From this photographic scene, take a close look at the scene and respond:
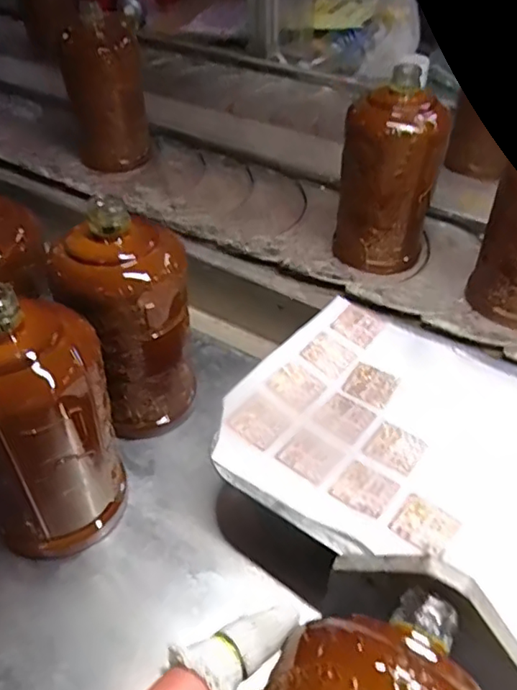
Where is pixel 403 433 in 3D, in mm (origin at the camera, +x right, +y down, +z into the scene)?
(100, 62, 394)

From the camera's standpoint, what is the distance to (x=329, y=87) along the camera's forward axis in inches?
37.33

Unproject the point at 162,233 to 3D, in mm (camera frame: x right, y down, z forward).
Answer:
(-65, -76, 389)

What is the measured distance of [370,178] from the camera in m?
0.536

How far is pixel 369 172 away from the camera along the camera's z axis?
534 mm

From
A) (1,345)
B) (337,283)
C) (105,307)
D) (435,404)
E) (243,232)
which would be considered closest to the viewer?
(1,345)

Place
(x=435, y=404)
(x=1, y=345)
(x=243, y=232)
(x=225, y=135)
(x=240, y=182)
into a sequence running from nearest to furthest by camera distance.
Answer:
(x=1, y=345), (x=435, y=404), (x=243, y=232), (x=240, y=182), (x=225, y=135)

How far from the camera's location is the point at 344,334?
46.4 cm

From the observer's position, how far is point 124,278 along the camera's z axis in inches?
14.22

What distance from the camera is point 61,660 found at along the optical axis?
32.2 centimetres

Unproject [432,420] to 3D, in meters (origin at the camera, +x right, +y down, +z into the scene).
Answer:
(0.123, 0.053, 0.400)

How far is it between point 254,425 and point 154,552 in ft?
0.349

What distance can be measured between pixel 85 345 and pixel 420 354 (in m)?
0.258

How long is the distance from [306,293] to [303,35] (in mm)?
825

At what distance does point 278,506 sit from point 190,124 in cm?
61.6

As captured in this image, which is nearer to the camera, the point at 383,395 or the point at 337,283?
the point at 383,395

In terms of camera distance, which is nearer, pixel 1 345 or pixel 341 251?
pixel 1 345

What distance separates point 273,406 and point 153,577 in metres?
0.138

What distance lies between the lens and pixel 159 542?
382mm

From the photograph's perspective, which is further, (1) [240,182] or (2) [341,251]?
(1) [240,182]

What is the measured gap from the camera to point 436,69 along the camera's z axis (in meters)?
1.053

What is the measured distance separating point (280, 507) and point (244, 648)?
0.119 metres

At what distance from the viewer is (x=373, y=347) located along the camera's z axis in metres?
0.457
